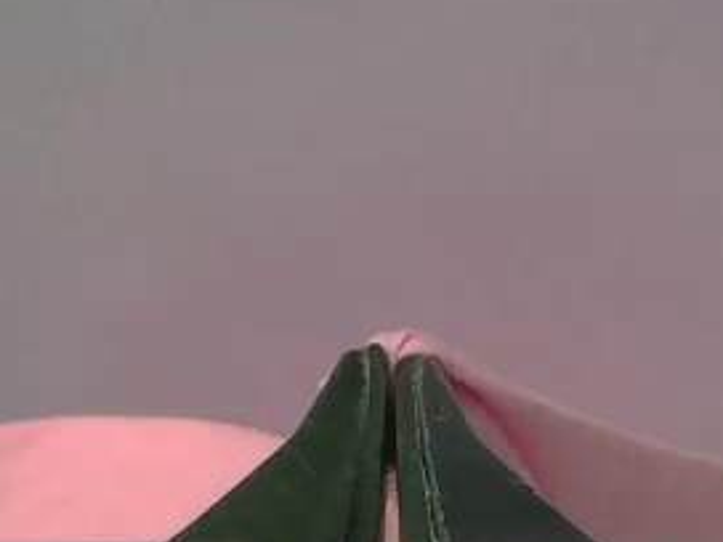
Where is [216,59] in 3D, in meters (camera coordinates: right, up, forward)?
(-0.060, 0.088, 0.436)

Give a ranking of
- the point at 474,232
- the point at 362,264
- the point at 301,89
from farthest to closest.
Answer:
1. the point at 362,264
2. the point at 474,232
3. the point at 301,89

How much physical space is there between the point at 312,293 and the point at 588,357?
0.139m

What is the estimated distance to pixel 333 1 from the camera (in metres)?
0.402

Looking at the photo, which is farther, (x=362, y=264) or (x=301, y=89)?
(x=362, y=264)

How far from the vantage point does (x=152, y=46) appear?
1.443 ft

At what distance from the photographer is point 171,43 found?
437mm

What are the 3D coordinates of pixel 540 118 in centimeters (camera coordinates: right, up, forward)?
(7.2, 6.1, 41.5)

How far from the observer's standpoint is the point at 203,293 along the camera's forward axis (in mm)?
542

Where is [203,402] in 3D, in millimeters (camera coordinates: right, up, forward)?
(-91, -76, 612)

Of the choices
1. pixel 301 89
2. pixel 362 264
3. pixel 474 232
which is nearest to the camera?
pixel 301 89

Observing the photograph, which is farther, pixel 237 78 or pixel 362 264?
pixel 362 264

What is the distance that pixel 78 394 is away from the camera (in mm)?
639

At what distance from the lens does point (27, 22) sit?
0.448m

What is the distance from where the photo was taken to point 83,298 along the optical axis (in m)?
0.570

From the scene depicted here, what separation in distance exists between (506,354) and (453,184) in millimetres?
110

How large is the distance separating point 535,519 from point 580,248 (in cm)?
38.2

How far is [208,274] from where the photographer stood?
53.0 cm

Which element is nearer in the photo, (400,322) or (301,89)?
(301,89)

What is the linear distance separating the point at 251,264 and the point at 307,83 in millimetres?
117

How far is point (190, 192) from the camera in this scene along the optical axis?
49.3cm

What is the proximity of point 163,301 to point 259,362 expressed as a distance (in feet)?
0.202

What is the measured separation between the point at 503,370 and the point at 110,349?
224mm
